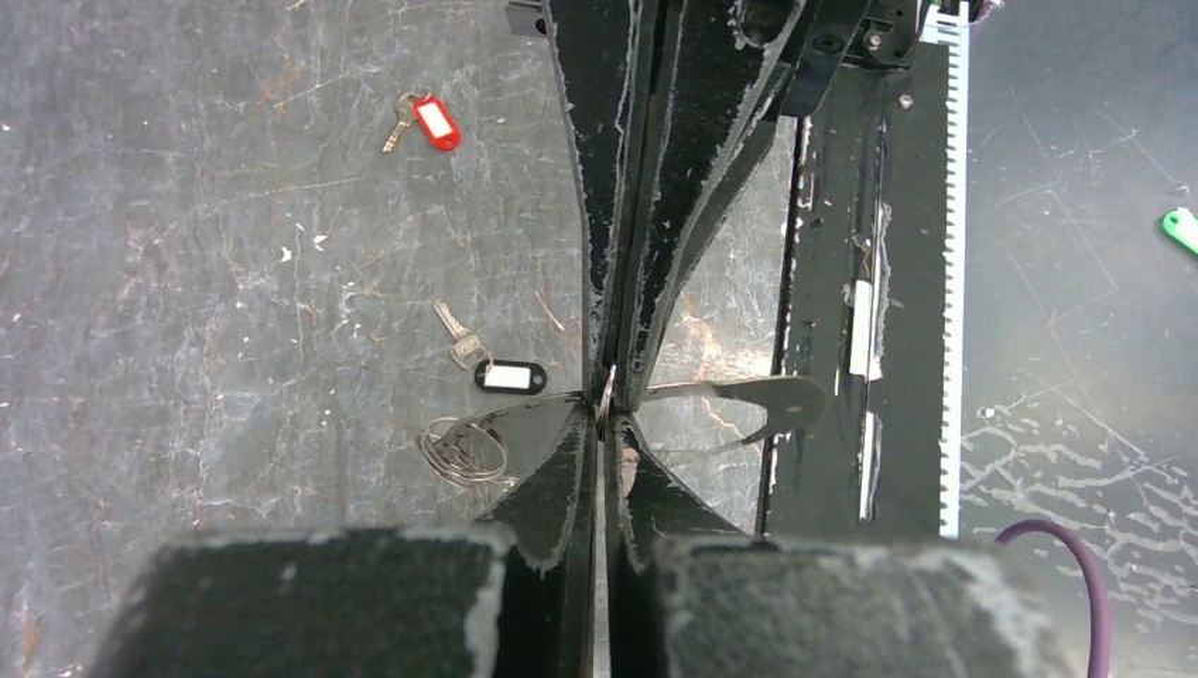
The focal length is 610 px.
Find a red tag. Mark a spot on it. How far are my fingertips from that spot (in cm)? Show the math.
Where the fingertips would meet: at (600, 417), depth ≈ 14.9 cm
Red tag: at (434, 119), depth ≈ 45.4 cm
Ahead = object depth - fingertip depth = 45.4 - 14.9 = 30.5 cm
Right of the fingertips ≈ -12.8 cm
Down from the fingertips ≈ -18.4 cm
Distance = √(ahead² + right² + down²) = √(30.5² + (-12.8)² + (-18.4)²) = 37.9 cm
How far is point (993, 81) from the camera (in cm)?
48.8
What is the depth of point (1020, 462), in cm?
41.0
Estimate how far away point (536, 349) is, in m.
0.418
